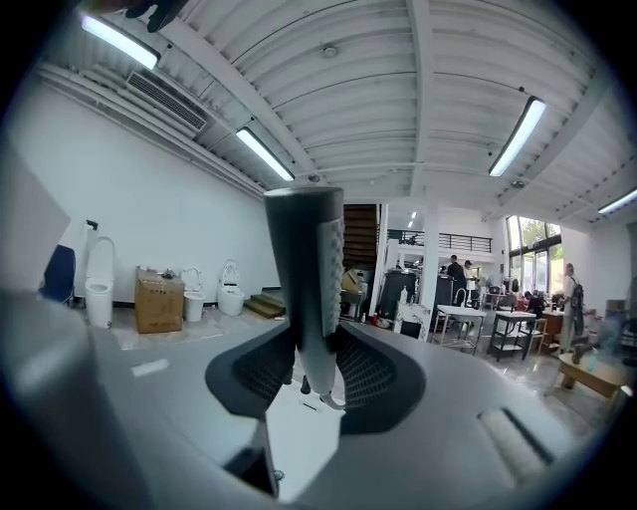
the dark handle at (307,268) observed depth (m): 0.06
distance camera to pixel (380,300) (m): 2.80
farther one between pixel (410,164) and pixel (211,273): pixel (211,273)
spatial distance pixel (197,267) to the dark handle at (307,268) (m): 3.16
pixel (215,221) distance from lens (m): 2.58
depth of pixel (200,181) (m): 2.19
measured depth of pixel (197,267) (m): 2.32
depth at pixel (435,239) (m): 2.25
